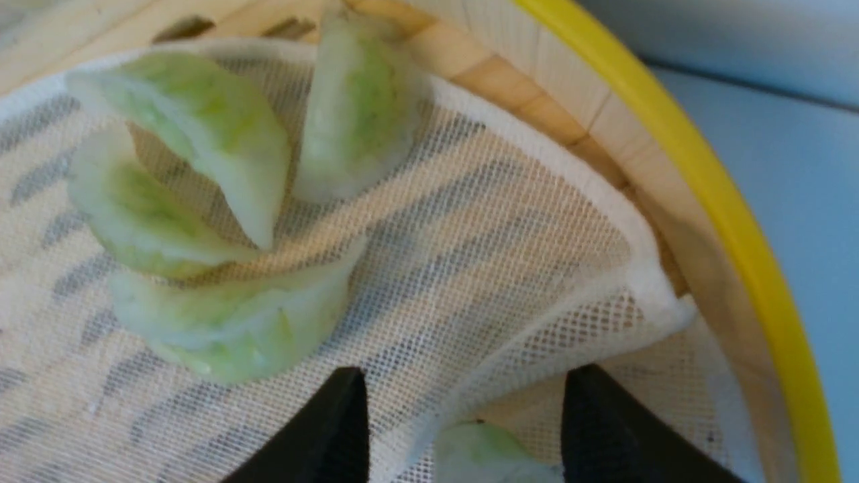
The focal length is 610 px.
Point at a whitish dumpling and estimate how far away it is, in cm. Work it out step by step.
Position in the image: (362, 121)
Opposite edges: (308, 98), (419, 117)
Span in pixels = √((419 - 308)² + (117 - 98)²) = 113 px
Actual span ≈ 2.5 cm
Distance from the camera = focal length × actual span / span in pixels = 610 × 2.5 / 113 = 13.5 cm
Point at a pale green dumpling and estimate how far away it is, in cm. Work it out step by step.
Position in the image: (201, 106)
Opposite edges: (175, 153), (238, 75)
Span in pixels = √((238 - 175)² + (153 - 75)²) = 100 px
Actual span ≈ 2.2 cm
Distance from the camera = focal length × actual span / span in pixels = 610 × 2.2 / 100 = 13.4 cm
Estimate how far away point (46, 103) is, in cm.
15.2
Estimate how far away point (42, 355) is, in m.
0.157
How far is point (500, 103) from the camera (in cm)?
13.7
